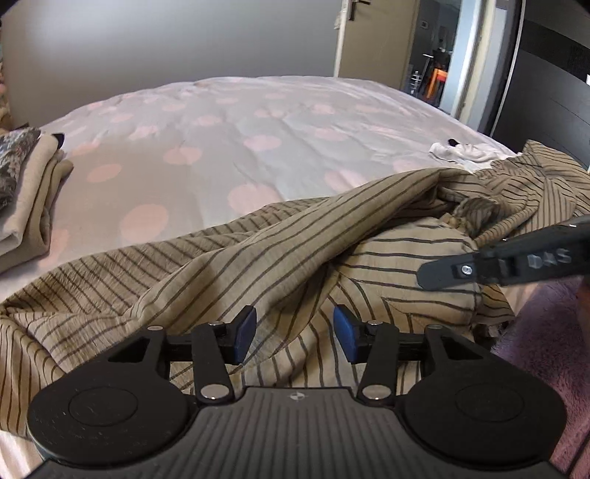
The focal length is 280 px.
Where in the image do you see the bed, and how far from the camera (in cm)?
[258, 122], 54.5 cm

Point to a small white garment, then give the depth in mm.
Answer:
[461, 152], 498 mm

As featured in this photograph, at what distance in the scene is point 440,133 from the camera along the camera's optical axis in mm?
641

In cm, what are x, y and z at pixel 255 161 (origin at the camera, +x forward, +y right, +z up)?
(41.4, -6.3, 13.6)

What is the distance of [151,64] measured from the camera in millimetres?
1179

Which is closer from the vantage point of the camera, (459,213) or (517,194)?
(459,213)

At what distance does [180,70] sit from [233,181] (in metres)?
1.478

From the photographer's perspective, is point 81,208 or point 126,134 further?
point 126,134

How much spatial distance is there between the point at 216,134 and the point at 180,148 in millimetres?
84

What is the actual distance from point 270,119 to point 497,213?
1.596ft

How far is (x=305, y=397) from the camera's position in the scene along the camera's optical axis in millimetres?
58

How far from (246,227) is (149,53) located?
1.618 metres

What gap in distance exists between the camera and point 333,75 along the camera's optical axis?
168.4 centimetres

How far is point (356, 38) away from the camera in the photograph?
1487mm

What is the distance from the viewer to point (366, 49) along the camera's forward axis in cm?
157.4

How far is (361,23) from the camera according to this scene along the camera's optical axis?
140.8cm

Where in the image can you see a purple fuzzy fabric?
(542, 354)

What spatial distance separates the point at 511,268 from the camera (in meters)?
0.103

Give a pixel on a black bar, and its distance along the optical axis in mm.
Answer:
[509,260], 104 mm

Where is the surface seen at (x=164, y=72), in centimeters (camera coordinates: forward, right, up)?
(125.4, -79.3, 105.5)

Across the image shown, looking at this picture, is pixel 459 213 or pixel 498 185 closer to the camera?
pixel 459 213
